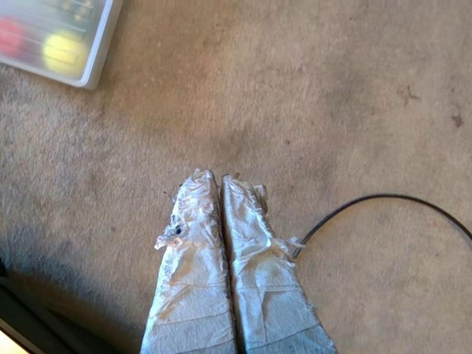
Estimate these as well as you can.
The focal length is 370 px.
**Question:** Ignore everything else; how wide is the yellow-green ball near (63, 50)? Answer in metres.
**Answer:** approx. 0.063m

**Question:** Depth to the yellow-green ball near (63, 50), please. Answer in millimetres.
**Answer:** approx. 498mm

